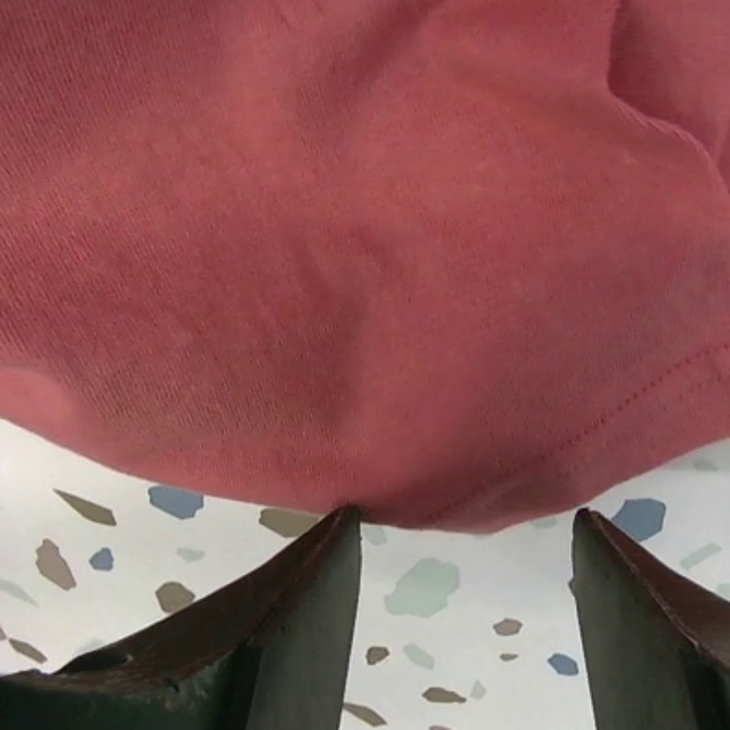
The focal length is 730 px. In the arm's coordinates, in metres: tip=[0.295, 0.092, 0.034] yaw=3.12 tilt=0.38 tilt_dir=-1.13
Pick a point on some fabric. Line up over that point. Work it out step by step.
Fabric: pixel (254, 243)
Where the gripper would land: (472, 501)
Offset right in the picture ~ -0.037 m
Offset up in the picture ~ 0.056 m
Picture right, in the arm's axes = (cos(yaw), sin(yaw)) = (cos(3.12), sin(3.12)) = (-1.000, 0.022)
Picture up, in the arm's axes = (-sin(yaw), cos(yaw)) = (-0.022, -1.000)
Move = offset right * picture right + offset up * picture up = -0.037 * (-1.000, 0.022) + 0.056 * (-0.022, -1.000) = (0.036, -0.057) m
New position = tip + move = (0.295, 0.092) + (0.036, -0.057) = (0.331, 0.035) m
Length of the move = sqrt(0.036**2 + (-0.057)**2) = 0.067 m
Lined up before moving (within 0.02 m)? 0.067 >= 0.02, so no
